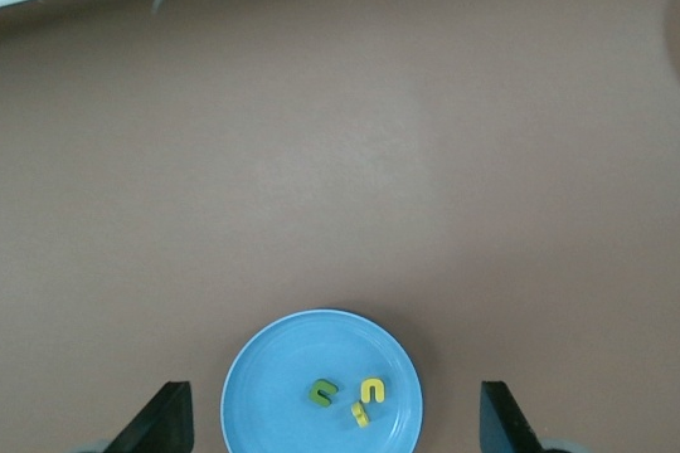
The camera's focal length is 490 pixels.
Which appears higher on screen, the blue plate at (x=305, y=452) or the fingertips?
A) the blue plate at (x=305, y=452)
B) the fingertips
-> B
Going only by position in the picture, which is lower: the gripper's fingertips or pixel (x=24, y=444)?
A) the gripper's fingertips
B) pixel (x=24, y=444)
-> B
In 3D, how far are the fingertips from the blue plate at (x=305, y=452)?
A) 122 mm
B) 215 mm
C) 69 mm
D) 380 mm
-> D
